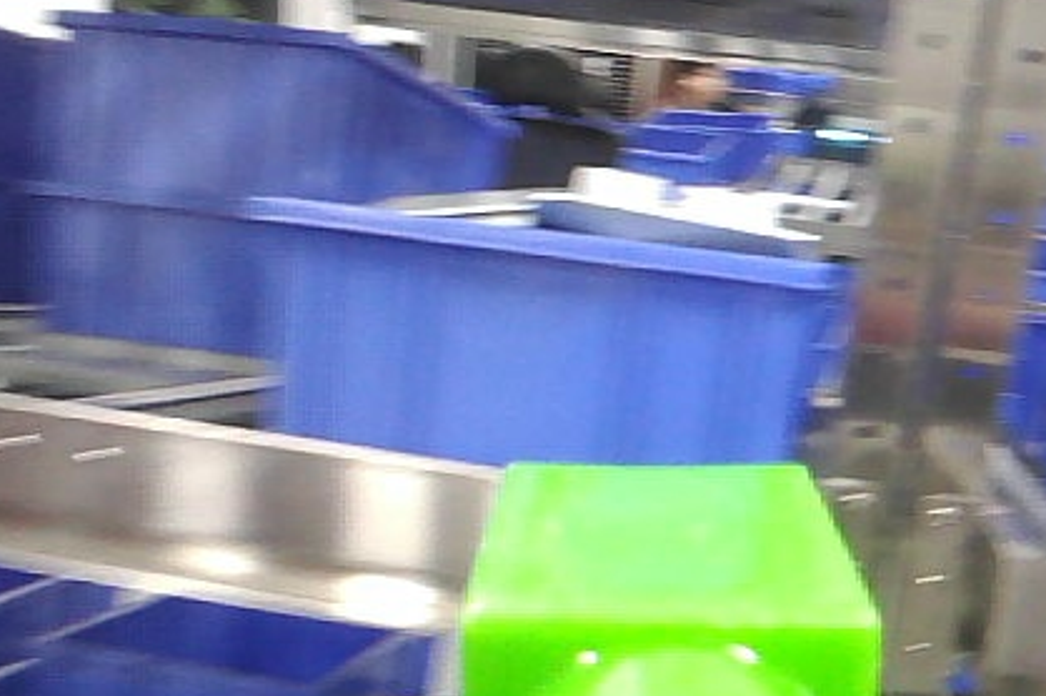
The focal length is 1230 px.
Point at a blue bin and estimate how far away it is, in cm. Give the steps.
Pixel: (451, 339)
Edges: (288, 320), (815, 381)
Size in pixels = √((815 - 288)² + (381 - 320)²) = 531 px
True size ≈ 34.4 cm
Distance = focal length · true size / size in pixels = 1230 · 34.4 / 531 = 79.7 cm
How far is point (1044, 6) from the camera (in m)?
0.75
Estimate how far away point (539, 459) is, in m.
0.76
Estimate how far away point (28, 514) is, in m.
0.79
